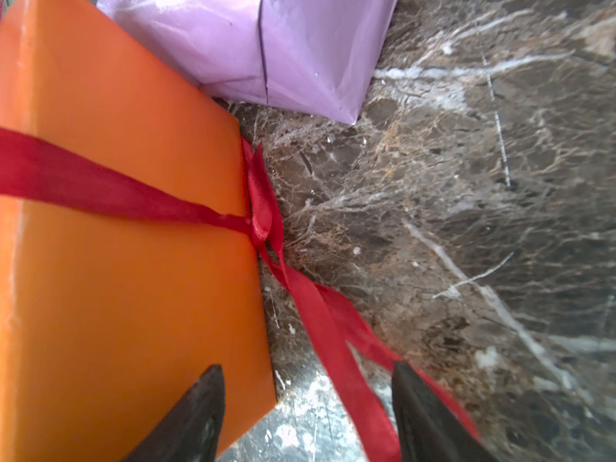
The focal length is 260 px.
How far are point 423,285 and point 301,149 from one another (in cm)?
9.9

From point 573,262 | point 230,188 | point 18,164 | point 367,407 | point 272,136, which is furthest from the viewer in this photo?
point 272,136

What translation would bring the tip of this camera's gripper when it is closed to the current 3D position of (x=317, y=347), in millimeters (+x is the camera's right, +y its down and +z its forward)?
(5, 8, 43)

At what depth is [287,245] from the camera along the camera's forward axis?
0.157 meters

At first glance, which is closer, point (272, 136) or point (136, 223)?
point (136, 223)

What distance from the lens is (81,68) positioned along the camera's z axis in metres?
0.091

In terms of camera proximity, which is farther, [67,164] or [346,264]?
[346,264]

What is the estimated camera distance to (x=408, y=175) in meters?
0.128

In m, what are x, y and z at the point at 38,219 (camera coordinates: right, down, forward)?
(-0.077, -0.003, 0.073)

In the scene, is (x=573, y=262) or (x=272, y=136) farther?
(x=272, y=136)

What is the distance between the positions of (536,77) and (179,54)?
0.545 feet

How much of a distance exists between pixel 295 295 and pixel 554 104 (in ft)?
0.460

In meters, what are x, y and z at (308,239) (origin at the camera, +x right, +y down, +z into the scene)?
(0.000, 0.004, 0.151)

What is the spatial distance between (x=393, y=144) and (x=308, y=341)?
0.355ft

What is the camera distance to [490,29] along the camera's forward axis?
11.8 centimetres

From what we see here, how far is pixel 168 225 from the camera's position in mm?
109

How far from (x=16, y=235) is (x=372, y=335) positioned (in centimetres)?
13.3

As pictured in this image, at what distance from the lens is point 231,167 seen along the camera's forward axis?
0.508ft

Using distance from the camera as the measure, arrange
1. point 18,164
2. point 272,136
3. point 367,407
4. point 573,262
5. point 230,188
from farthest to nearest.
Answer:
point 272,136 > point 230,188 > point 367,407 > point 573,262 > point 18,164

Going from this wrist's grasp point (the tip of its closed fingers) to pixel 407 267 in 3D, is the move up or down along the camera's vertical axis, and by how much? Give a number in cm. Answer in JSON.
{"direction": "up", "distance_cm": 3.4}

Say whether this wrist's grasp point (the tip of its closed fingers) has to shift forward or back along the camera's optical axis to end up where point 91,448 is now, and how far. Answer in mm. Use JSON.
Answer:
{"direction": "back", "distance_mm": 23}

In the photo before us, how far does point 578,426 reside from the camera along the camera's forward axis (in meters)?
0.092

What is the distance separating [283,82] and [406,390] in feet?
0.425

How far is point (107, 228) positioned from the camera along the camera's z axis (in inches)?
3.47

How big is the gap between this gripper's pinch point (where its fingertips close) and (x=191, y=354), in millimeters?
49

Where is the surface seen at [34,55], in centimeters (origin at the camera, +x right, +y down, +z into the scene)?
(-8.5, -5.1, 8.0)

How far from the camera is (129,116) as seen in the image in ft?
0.340
